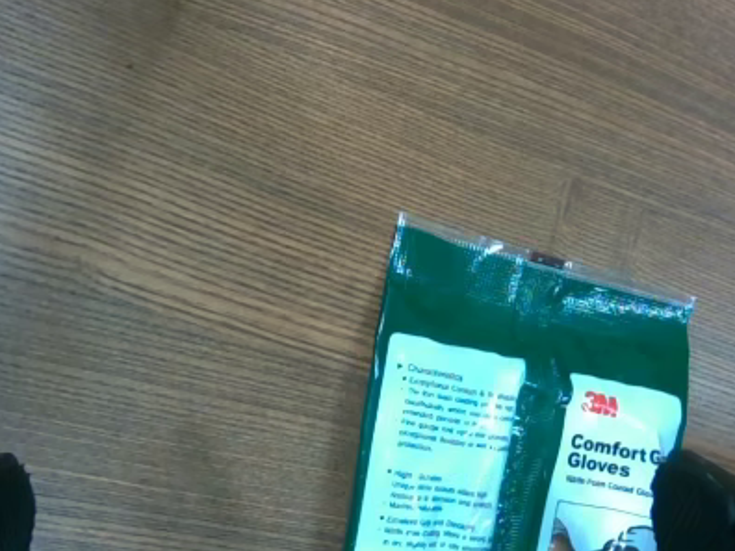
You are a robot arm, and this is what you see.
Seen from the camera, would moving leftward make the gripper's sideways miss of the green plastic glove packet at pixel (x=528, y=396) worse?
Yes.
To centre the green plastic glove packet at pixel (x=528, y=396) in the photo, should the green plastic glove packet at pixel (x=528, y=396) be slid right or left, as seen from the camera?
Left.
